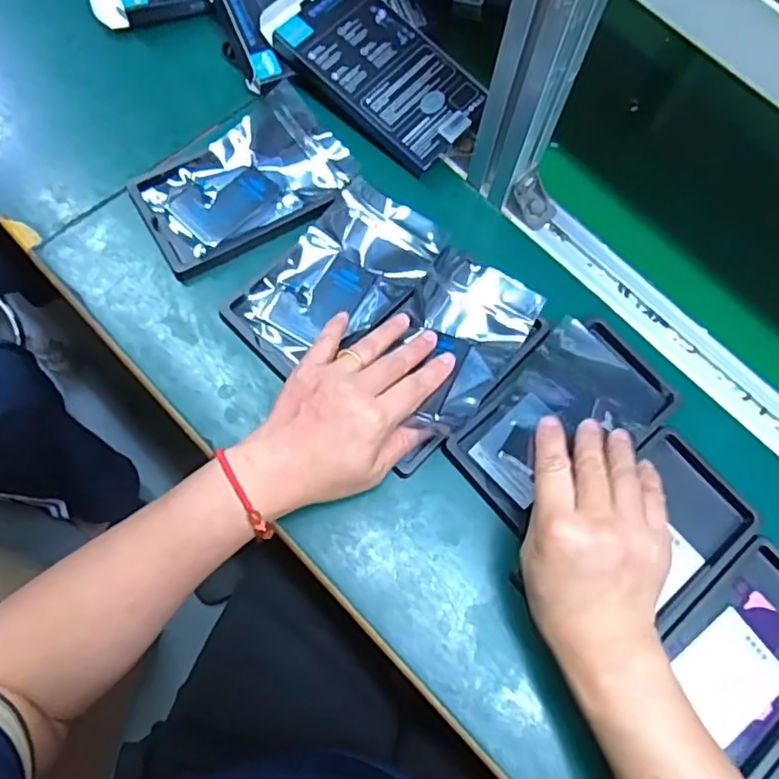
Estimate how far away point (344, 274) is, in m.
0.450
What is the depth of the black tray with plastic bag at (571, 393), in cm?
44.0
